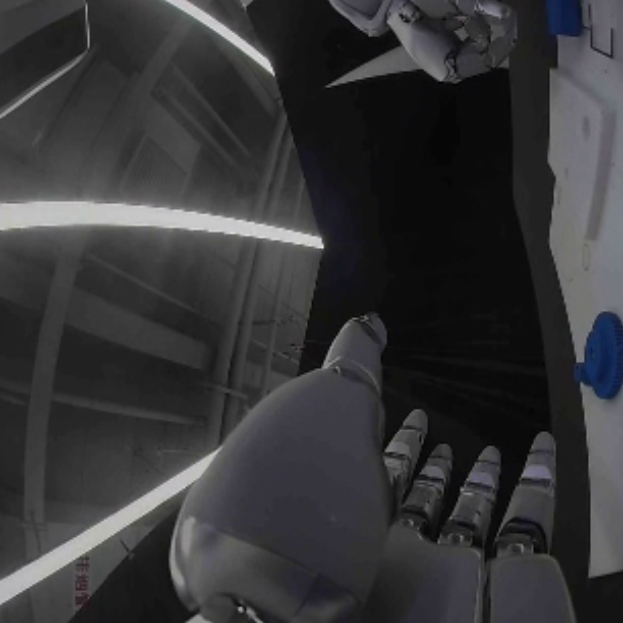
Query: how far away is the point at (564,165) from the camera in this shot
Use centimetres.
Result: 20.1
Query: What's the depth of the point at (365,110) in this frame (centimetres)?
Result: 123.1
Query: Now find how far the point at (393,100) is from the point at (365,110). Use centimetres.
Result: 16.1
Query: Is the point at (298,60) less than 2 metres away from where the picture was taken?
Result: yes
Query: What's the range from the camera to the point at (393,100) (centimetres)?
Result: 111.4
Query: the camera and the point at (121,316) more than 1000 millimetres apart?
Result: yes
